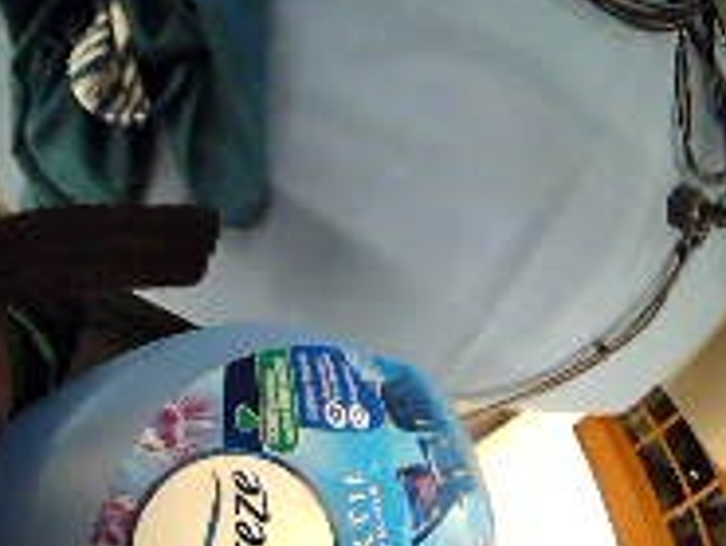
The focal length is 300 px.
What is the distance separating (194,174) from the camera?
0.153 m

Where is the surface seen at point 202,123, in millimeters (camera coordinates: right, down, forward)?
(-83, -80, 140)

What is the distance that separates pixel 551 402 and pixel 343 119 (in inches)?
12.03

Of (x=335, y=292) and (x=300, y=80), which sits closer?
(x=300, y=80)

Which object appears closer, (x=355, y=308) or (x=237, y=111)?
(x=237, y=111)

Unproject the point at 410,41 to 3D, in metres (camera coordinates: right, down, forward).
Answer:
(0.023, -0.115, 0.129)

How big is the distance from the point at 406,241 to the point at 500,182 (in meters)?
0.063

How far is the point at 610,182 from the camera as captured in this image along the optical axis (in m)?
0.151

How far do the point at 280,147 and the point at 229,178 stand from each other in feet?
0.108

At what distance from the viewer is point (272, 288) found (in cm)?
19.3

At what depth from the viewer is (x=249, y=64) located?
5.00 inches

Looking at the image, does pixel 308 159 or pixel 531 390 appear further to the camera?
pixel 531 390

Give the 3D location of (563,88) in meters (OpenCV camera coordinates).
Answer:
(0.106, -0.103, 0.130)

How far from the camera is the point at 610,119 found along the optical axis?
0.440 ft

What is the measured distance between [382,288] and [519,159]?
0.111 m

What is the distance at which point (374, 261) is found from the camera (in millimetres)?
183

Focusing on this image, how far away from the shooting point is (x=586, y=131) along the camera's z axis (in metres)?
0.139

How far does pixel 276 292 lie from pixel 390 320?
78 mm

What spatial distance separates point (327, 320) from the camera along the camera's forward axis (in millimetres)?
201

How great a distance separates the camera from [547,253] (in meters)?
0.175

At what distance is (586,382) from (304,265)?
284mm
